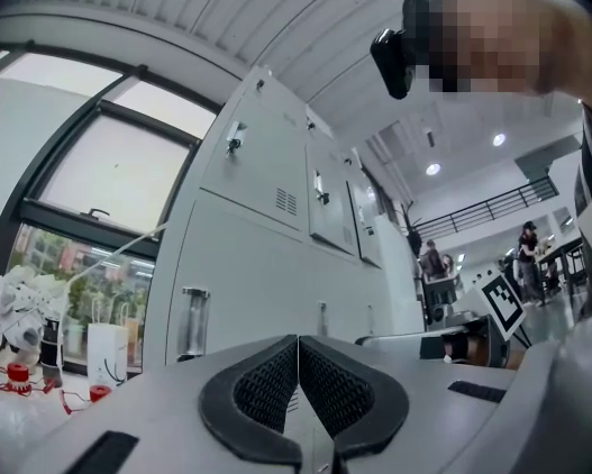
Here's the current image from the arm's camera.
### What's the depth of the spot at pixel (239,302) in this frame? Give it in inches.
Roughly 10.3 inches.

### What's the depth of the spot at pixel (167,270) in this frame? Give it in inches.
Roughly 8.0 inches.

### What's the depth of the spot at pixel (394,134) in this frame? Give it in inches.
Roughly 133.8 inches.

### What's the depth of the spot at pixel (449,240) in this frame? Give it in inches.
Roughly 173.6 inches.

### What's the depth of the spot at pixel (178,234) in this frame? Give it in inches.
Roughly 9.1 inches.

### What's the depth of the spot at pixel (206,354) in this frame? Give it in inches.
Roughly 7.6 inches.

